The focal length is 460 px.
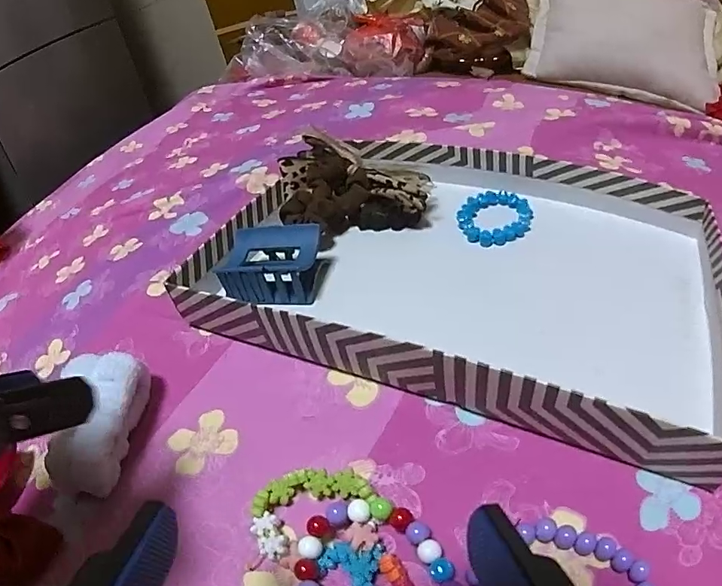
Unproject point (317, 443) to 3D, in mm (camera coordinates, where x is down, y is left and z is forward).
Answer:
(72, 21, 212)

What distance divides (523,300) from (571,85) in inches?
29.42

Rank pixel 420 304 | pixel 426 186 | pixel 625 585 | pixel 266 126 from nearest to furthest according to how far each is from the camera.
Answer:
pixel 625 585
pixel 420 304
pixel 426 186
pixel 266 126

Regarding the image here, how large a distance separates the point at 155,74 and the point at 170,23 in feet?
0.843

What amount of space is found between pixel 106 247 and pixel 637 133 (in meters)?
0.608

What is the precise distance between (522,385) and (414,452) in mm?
60

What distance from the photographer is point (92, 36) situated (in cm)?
113.1

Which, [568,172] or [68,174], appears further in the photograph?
[68,174]

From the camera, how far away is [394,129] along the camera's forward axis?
0.541 metres

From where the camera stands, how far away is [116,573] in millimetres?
70

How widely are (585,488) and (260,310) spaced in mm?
182

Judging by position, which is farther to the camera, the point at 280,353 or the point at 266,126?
the point at 266,126

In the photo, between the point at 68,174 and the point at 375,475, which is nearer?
the point at 375,475

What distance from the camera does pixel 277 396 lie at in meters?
0.241

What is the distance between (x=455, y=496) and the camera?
7.09 inches

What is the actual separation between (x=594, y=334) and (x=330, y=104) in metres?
0.574

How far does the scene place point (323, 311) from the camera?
28.7cm

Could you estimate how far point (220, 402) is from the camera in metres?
0.243

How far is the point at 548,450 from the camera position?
0.190 metres

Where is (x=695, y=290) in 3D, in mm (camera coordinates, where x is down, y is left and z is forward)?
(-15, -227, 254)

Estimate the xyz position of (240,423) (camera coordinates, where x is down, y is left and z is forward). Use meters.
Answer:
(0.068, 0.063, 0.229)

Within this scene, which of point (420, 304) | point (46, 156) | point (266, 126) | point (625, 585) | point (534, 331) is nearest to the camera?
point (625, 585)

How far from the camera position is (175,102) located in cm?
169.1
